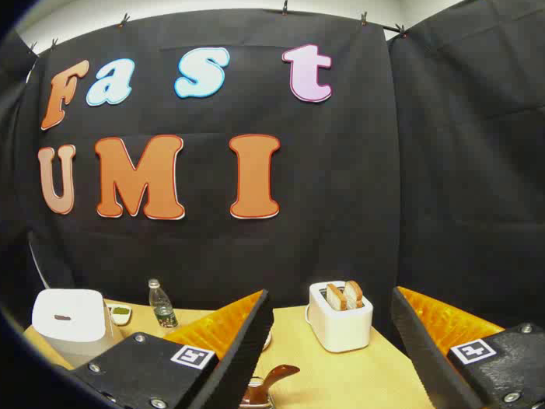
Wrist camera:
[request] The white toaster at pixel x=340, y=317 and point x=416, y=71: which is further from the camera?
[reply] Point x=416, y=71, by depth.
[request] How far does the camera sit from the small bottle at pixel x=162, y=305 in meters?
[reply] I'd say 0.565 metres.
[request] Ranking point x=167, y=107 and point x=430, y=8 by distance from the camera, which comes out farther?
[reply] Farther: point x=430, y=8
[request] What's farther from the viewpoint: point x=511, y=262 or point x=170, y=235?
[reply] Point x=170, y=235 lies farther out.
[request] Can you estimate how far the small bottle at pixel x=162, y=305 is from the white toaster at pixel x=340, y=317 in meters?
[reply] That's roughly 0.444 metres.
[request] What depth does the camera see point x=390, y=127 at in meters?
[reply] I'd estimate 0.794 metres.
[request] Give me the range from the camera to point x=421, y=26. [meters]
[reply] The depth is 0.644 metres.
